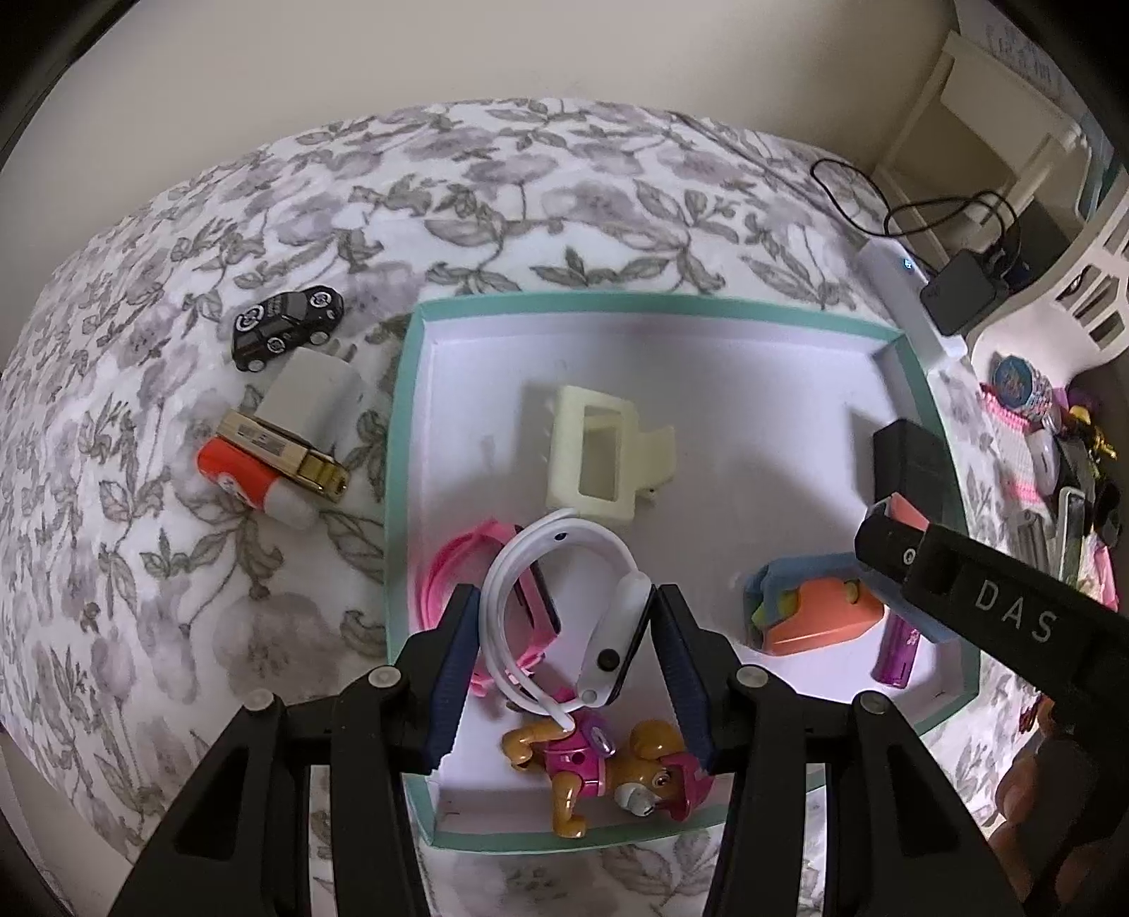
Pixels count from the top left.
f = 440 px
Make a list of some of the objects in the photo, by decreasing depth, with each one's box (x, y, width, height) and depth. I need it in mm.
- white tray: [386, 293, 593, 560], 206 mm
- black toy car: [231, 286, 113, 86], 185 mm
- black box: [873, 418, 80, 105], 172 mm
- white power adapter: [255, 347, 108, 106], 168 mm
- gold nail clipper: [217, 410, 132, 92], 168 mm
- pink wristwatch: [416, 518, 144, 179], 167 mm
- cream plastic part: [546, 386, 130, 139], 165 mm
- purple cylinder: [873, 612, 48, 76], 163 mm
- brown dog toy: [502, 708, 211, 131], 126 mm

